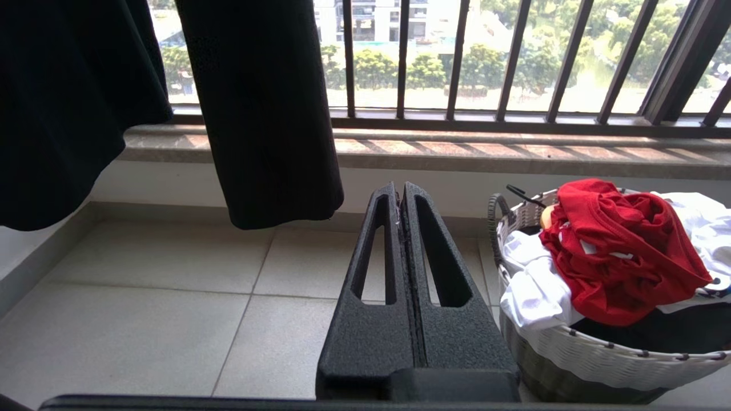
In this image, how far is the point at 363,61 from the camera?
92.6 centimetres

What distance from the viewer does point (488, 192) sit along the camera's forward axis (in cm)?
96.0

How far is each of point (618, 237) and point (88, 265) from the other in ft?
3.970

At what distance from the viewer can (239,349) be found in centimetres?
82.0

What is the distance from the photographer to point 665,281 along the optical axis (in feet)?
1.532

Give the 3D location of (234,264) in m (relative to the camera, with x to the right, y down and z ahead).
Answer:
(-0.353, 0.150, 1.010)

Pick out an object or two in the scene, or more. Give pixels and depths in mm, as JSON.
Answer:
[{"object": "garment", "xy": [623, 251], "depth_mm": 481}, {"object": "basket", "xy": [599, 359], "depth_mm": 494}]

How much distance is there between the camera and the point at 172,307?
0.906m

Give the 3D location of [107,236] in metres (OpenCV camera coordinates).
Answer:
(-0.757, 0.079, 1.089)

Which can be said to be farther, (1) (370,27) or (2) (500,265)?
(1) (370,27)

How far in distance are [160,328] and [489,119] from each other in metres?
0.942

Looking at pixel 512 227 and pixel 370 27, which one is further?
pixel 370 27

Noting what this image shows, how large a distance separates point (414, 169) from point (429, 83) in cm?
22.8

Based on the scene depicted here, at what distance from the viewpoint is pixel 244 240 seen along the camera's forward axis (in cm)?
107.7

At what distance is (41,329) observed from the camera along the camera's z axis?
86.0cm

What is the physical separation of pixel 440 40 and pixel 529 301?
2.126 feet

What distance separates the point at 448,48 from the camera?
0.885 m

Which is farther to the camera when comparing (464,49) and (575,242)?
(464,49)
